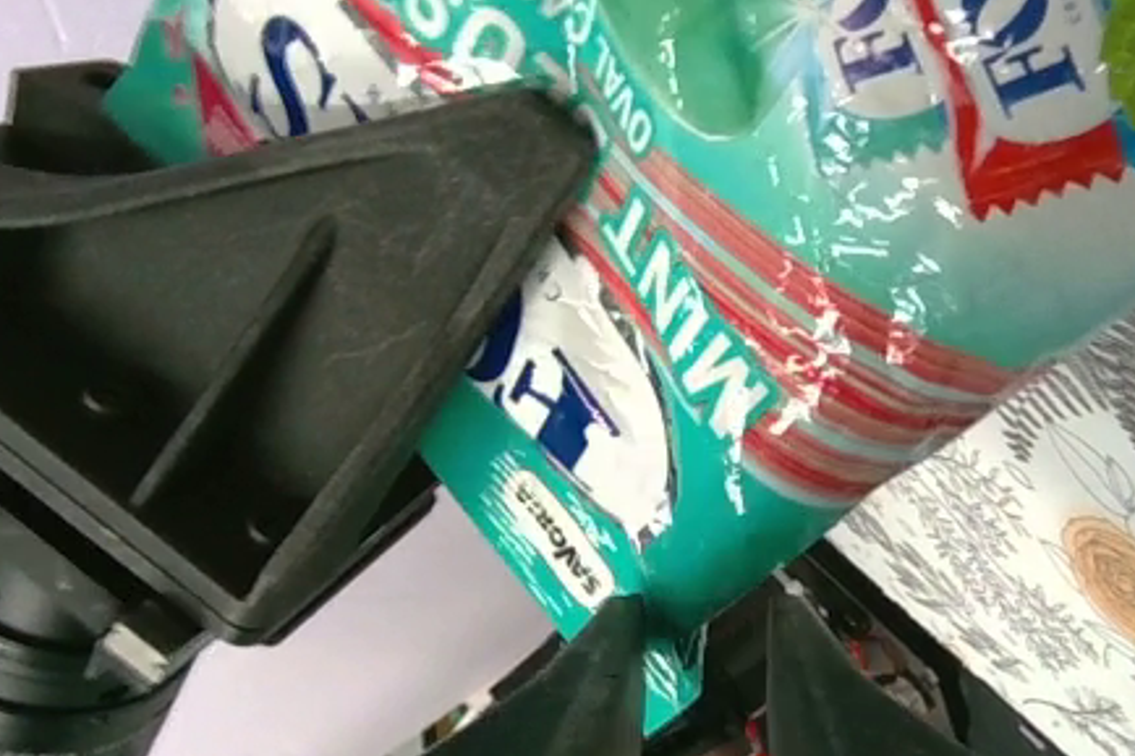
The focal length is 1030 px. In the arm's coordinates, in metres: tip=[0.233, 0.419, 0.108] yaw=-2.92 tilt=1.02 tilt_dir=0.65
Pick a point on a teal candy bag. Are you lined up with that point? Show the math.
Teal candy bag: at (919, 111)
Spot straight below the gripper: (705, 614)
Error right in the image ~ -0.017 m, ignoring height (the point only appears right of the landing spot because of the viewpoint)
Error up in the image ~ 0.065 m
Image right, in the arm's axes = (cos(yaw), sin(yaw)) = (cos(-2.92), sin(-2.92)) = (-0.976, -0.220)
Image up, in the arm's axes = (-sin(yaw), cos(yaw)) = (0.220, -0.976)
Move = error right * image right + error up * image up = -0.017 * (-0.976, -0.220) + 0.065 * (0.220, -0.976) = (0.031, -0.060) m
New position = tip + move = (0.233, 0.419) + (0.031, -0.060) = (0.264, 0.359) m
Length of the move = sqrt(0.031**2 + (-0.060)**2) = 0.068 m
Lined up (within 0.02 m)? 0.068 >= 0.02, so no
